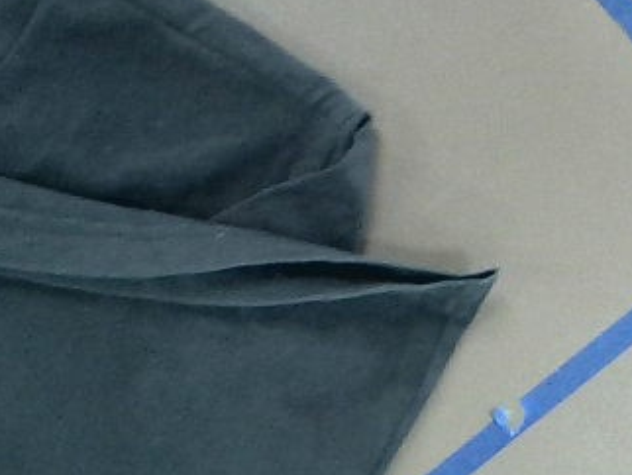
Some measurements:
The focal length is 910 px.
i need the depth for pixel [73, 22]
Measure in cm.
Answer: Measured from the camera, pixel [73, 22] is 33.5 cm away.
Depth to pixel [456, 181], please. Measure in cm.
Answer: The z-distance from the camera to pixel [456, 181] is 33.6 cm.
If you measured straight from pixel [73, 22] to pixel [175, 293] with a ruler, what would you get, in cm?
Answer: Pixel [73, 22] and pixel [175, 293] sit about 10.8 cm from each other.
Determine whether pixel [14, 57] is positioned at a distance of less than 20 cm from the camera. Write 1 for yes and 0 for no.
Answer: 0
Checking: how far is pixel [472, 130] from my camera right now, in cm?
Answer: In this image, the depth of pixel [472, 130] is roughly 33.5 cm.
